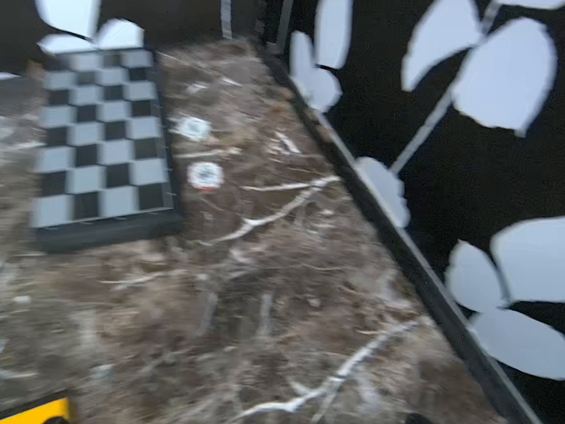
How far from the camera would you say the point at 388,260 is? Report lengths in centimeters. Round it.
36 cm or so.
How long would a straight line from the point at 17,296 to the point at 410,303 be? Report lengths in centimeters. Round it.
About 38 cm apart.
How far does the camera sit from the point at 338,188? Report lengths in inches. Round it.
16 in or so.
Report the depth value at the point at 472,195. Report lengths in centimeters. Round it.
Approximately 35 cm.
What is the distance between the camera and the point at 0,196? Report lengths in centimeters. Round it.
I'd estimate 31 cm.
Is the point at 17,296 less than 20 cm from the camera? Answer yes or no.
No.
